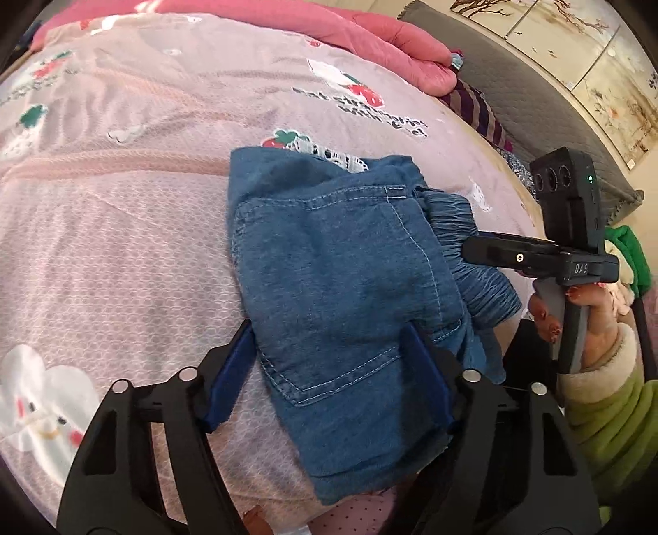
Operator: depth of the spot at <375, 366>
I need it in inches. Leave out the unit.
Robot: 4.1
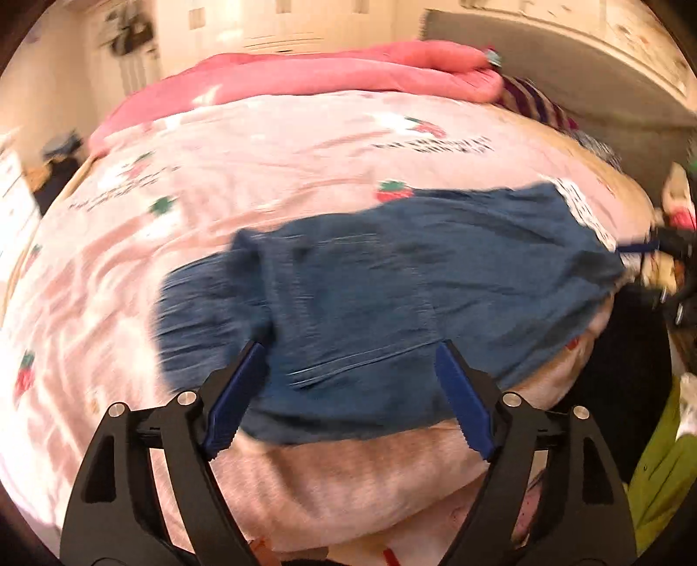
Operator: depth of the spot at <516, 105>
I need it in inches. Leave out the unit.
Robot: 33.2
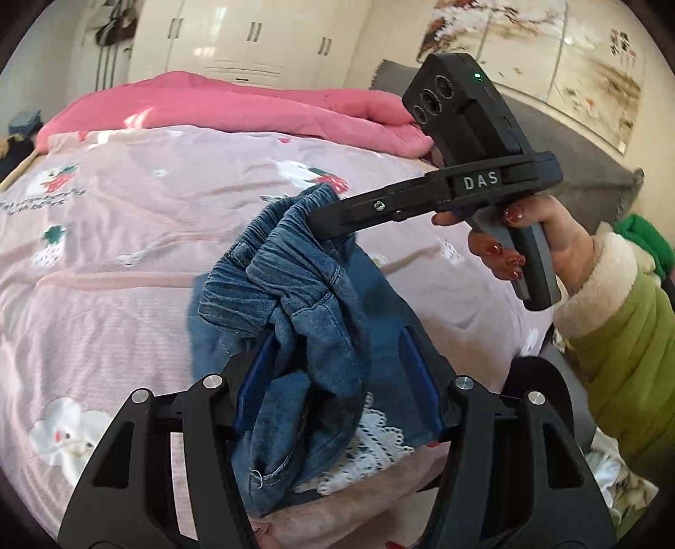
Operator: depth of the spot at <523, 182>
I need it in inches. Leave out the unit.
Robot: 3.9
